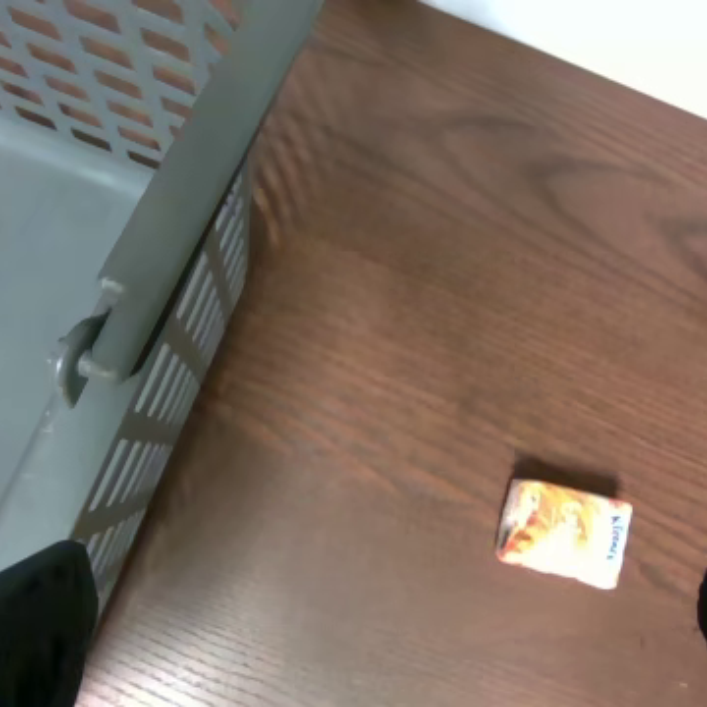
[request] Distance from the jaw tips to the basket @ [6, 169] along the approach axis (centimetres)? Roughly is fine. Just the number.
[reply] 35
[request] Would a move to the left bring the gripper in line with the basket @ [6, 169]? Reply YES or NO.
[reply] YES
